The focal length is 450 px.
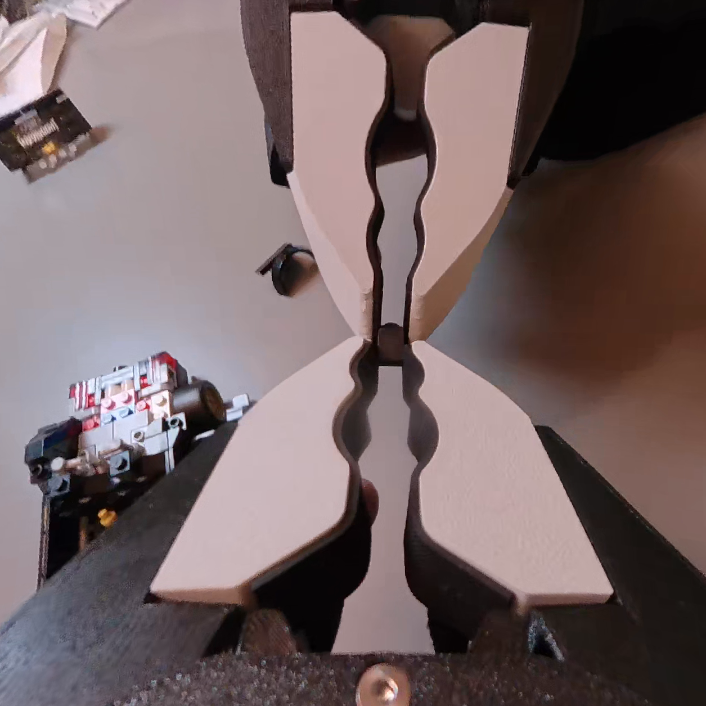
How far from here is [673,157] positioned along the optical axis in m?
0.24

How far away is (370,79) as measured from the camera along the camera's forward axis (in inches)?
5.13

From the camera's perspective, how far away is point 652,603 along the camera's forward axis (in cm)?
5.7

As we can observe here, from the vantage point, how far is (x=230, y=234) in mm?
290

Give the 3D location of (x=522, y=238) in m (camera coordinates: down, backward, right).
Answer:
(-0.060, -0.237, 0.091)

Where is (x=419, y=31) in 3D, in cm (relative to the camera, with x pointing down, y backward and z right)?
(-9.8, -14.5, 2.1)

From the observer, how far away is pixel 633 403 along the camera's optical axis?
180 millimetres

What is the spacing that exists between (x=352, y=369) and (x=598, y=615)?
0.07 m

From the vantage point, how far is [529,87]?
126mm

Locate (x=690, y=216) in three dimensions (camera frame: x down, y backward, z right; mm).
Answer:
(-68, -219, 171)

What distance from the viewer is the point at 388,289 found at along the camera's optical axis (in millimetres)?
241

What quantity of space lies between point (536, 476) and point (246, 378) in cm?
17.7

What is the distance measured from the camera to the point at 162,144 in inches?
13.96

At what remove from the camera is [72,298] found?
0.957 feet

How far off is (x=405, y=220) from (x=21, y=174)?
305 millimetres
